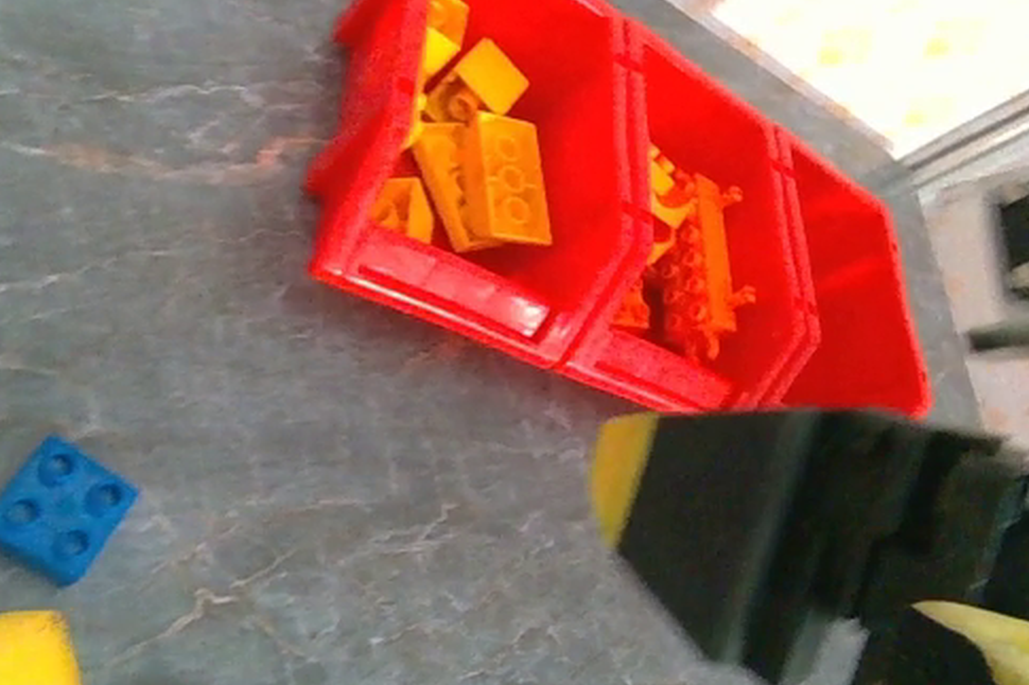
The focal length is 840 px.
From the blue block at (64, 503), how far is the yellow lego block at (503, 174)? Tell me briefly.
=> 22.9 cm
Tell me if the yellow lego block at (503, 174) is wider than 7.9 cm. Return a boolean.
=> false
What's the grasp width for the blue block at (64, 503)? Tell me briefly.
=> 3.1 cm wide.
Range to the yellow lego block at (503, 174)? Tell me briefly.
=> Roughly 37.9 cm.
